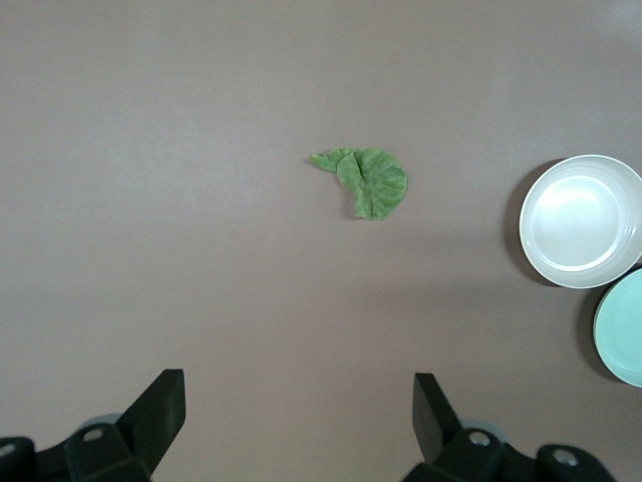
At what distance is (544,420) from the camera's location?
2.081ft

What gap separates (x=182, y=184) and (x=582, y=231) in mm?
614

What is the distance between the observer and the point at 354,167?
1.890 ft

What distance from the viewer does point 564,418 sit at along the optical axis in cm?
63.4

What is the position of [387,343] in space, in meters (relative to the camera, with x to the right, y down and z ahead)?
(0.101, 0.157, 0.619)

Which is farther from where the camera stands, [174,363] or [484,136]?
[174,363]

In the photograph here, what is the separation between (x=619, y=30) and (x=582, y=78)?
0.08 meters

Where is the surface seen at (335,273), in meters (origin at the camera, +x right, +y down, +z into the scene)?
(0.018, 0.044, 0.605)

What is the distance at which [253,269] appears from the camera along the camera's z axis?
0.60 metres

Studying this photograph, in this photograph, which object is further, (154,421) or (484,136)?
(484,136)

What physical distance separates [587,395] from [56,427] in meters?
0.87

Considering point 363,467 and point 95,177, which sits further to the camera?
point 363,467

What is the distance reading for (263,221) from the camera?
595 millimetres

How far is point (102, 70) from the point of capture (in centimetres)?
56.7

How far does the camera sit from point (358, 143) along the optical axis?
0.58 m

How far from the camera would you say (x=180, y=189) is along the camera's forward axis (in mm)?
588

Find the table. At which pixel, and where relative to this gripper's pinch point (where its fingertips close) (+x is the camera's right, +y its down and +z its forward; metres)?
(300, 418), offset (-0.028, 0.220, 0.470)

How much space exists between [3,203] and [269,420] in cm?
53.5
